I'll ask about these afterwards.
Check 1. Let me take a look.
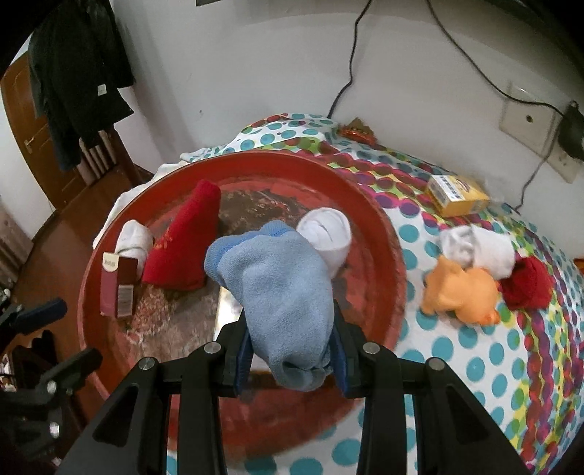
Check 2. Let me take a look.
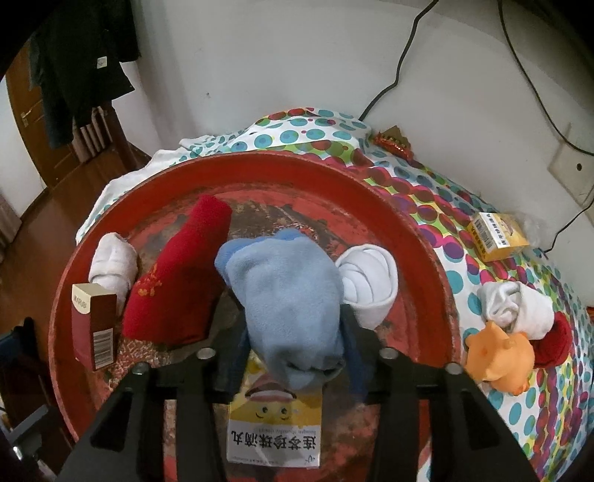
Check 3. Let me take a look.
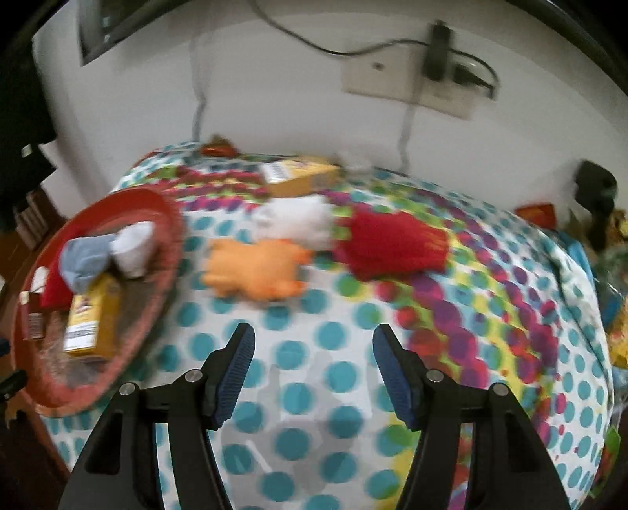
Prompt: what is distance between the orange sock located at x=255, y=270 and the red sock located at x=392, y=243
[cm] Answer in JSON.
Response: {"answer_cm": 10.8}

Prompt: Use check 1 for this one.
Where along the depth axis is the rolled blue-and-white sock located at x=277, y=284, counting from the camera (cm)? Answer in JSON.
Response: {"answer_cm": 9.3}

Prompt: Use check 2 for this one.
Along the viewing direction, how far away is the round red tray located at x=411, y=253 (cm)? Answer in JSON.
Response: {"answer_cm": 16.6}

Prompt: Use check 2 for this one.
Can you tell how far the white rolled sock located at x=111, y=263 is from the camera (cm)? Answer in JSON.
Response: {"answer_cm": 14.2}

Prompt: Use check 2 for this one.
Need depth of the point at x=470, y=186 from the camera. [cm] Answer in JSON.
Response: {"answer_cm": 25.9}

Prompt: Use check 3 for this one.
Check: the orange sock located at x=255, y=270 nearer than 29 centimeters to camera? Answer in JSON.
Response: {"answer": true}

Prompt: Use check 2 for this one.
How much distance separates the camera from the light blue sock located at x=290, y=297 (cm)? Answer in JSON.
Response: {"answer_cm": 9.5}

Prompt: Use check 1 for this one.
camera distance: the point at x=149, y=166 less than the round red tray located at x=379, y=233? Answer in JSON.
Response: {"answer": false}

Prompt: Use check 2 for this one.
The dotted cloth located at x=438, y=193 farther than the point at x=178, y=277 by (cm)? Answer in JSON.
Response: {"answer_cm": 12.8}

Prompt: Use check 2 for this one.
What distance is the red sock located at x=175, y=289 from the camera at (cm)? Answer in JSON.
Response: {"answer_cm": 12.2}

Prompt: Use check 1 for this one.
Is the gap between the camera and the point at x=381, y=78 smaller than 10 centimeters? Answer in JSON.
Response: {"answer": false}

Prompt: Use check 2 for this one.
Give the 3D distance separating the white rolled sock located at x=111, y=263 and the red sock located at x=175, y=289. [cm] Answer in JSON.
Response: {"answer_cm": 8.2}

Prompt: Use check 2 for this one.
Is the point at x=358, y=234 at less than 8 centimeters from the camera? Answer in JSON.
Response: {"answer": false}

